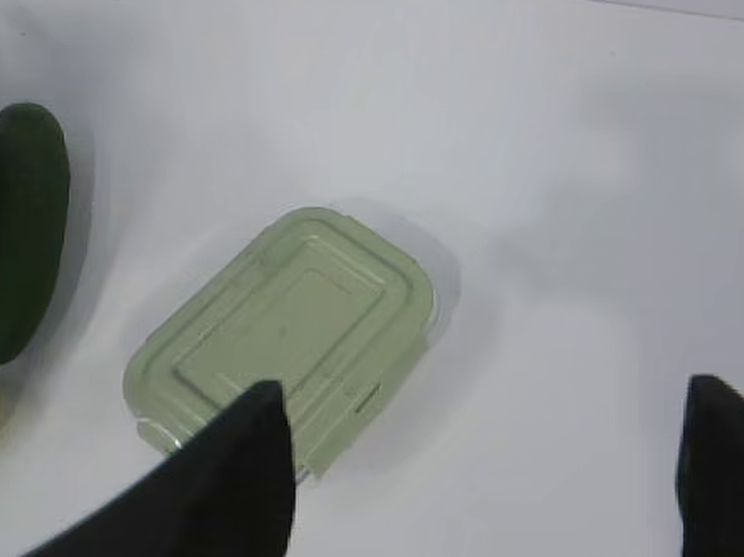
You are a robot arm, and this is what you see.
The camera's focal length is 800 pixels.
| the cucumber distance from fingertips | 408 mm |
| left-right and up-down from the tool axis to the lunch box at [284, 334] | 90 mm to the left, then 116 mm down |
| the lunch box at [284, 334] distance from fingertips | 280 mm |
